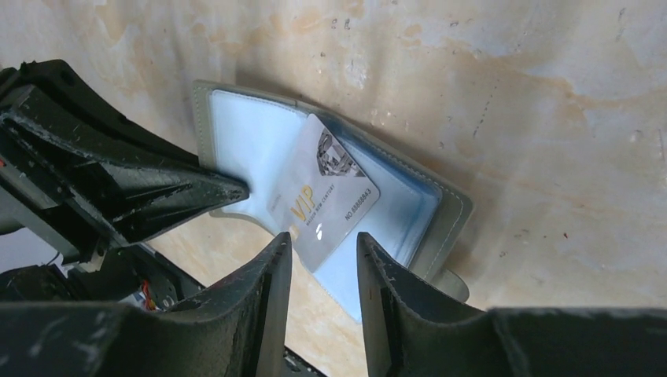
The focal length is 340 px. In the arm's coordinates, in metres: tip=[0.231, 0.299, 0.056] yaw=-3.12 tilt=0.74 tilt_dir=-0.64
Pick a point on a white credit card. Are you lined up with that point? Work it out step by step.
White credit card: at (325, 195)
Where the gripper would land if lowered vertically: (353, 216)
Error right in the picture ~ -0.020 m
Error up in the picture ~ 0.004 m
Picture right, in the arm's axes = (cos(yaw), sin(yaw)) = (cos(-3.12), sin(-3.12)) = (-1.000, -0.022)
Picture up, in the arm's axes = (-sin(yaw), cos(yaw)) = (0.022, -1.000)
Move = error right * picture right + error up * picture up = -0.020 * (-1.000, -0.022) + 0.004 * (0.022, -1.000) = (0.020, -0.004) m
Target = tip + move = (0.231, 0.299) + (0.020, -0.004) = (0.251, 0.295) m
Length of the move = sqrt(0.020**2 + (-0.004)**2) = 0.02040 m
Lined up (within 0.02 m)? 0.02040 >= 0.02, so no
